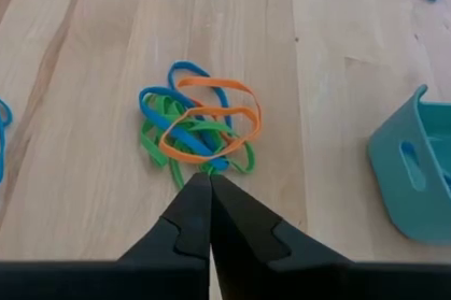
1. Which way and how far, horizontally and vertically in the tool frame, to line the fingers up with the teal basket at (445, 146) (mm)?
Right: 207 millimetres, down: 57 millimetres
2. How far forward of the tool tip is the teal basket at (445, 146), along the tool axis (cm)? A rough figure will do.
Approx. 16 centimetres
